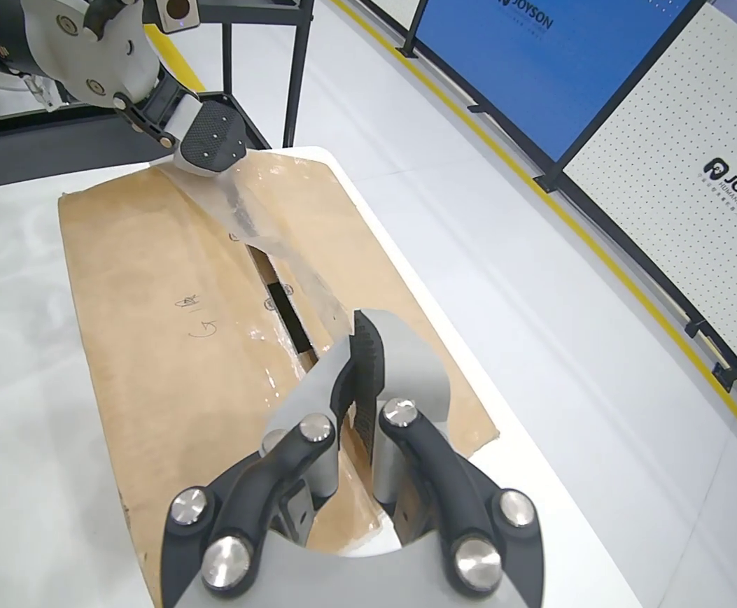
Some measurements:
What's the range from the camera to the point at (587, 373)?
138.3 centimeters.

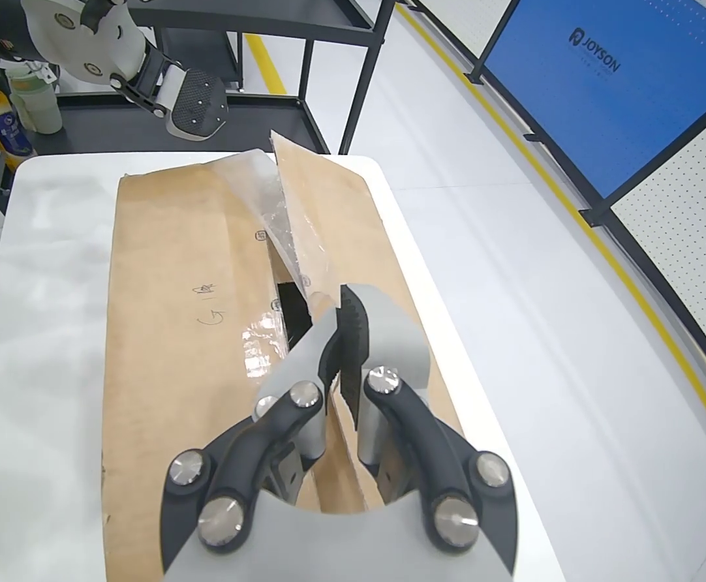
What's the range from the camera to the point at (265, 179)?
29.5 centimeters.

